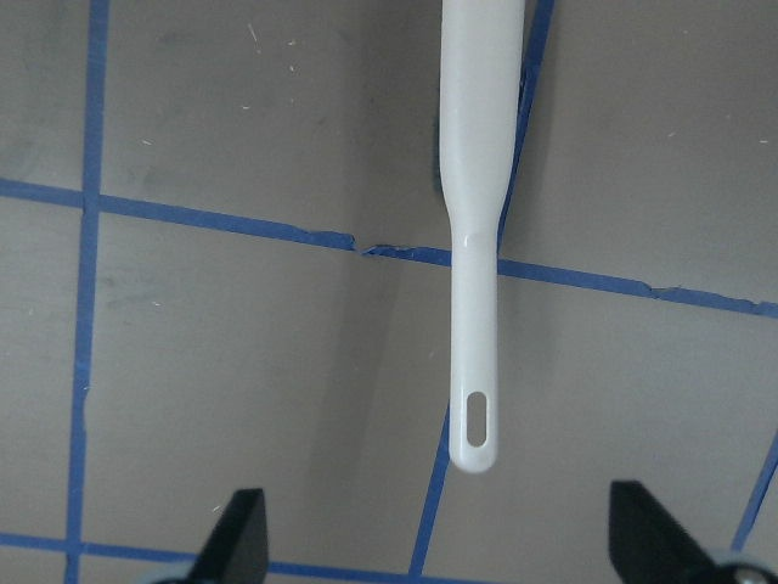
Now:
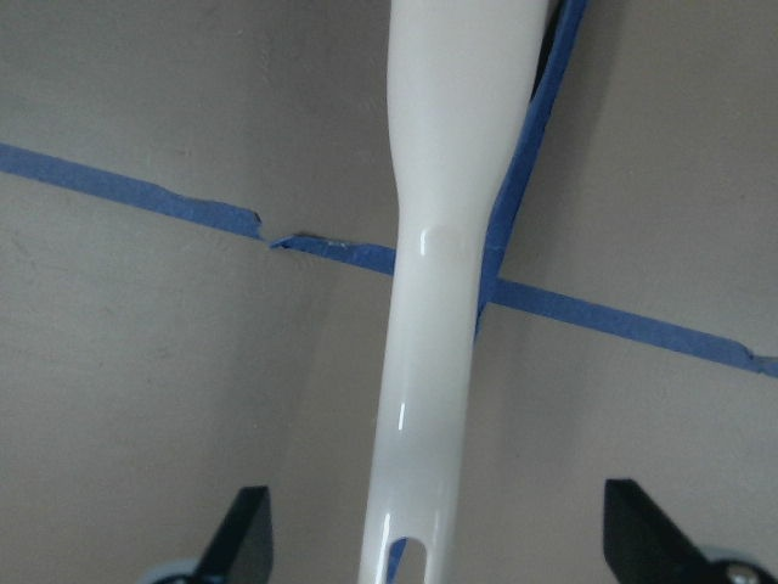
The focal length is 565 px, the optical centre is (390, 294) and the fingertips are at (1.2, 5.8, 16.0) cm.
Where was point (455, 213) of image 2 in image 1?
[481, 227]
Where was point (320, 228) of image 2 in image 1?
[390, 240]
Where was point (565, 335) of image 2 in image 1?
[541, 289]
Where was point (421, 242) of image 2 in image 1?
[465, 243]
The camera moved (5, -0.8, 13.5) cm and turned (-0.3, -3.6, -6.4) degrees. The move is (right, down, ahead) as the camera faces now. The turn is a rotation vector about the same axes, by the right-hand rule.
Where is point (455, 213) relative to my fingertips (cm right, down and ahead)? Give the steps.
Match in image 1: (481, 227)
Lens distortion: small
Without the rotation = (481, 227) rotated by (0.3, 3.6, 6.4) degrees = (525, 236)
Disparity in x = 525 − 455 = 70 px
Pixels from centre = 525 − 390 = 135 px
Depth = (focal length × move right − pixels from centre × move ahead) / disparity = (565 × 5 − 135 × 13.5) / 70 = (2825 − 1822.5) / 70 = 1002.5 / 70 = 14.3 cm
Right of the camera = (x − centre x) × depth / focal length = (455 − 390) × 14.3 / 565 = 1.6 cm
Down from the camera = (y − centre y) × depth / focal length = (213 − 294) × 14.3 / 565 = -2.1 cm
Offset = (right, down, depth) − fingertips = (1.6, -2.1, 14.3) − (1.2, 5.8, 16.0) = (0.4, -7.9, -1.7) cm
Between the fingers? no
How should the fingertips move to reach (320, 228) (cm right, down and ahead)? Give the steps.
Match in image 1: (390, 240)
Lens distortion: small
Without the rotation = (390, 240) rotated by (0.3, 3.6, 6.4) degrees = (432, 239)
Disparity in x = 432 − 320 = 112 px
Pixels from centre = 432 − 390 = 42 px
Depth = (focal length × move right − pixels from centre × move ahead) / disparity = (565 × 5 − 42 × 13.5) / 112 = (2825 − 567) / 112 = 2258 / 112 = 20.2 cm
Right of the camera = (x − centre x) × depth / focal length = (320 − 390) × 20.2 / 565 = -2.5 cm
Down from the camera = (y − centre y) × depth / focal length = (228 − 294) × 20.2 / 565 = -2.4 cm
Offset = (right, down, depth) − fingertips = (-2.5, -2.4, 20.2) − (1.2, 5.8, 16.0) = (-3.7, -8.2, 4.2) cm
Between the fingers? no
